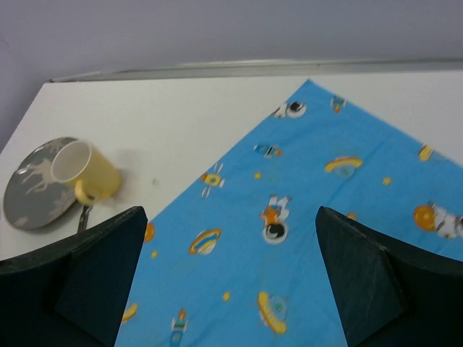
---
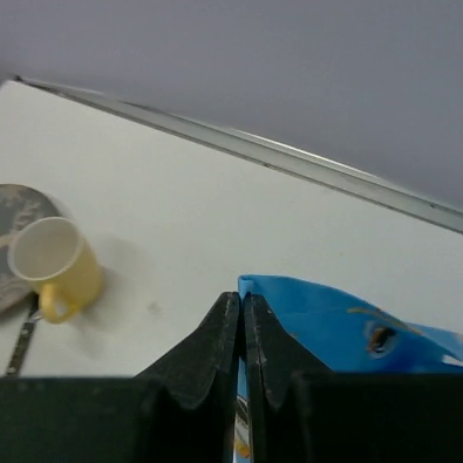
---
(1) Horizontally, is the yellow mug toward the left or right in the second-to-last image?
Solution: Left
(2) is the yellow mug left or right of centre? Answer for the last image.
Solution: Left
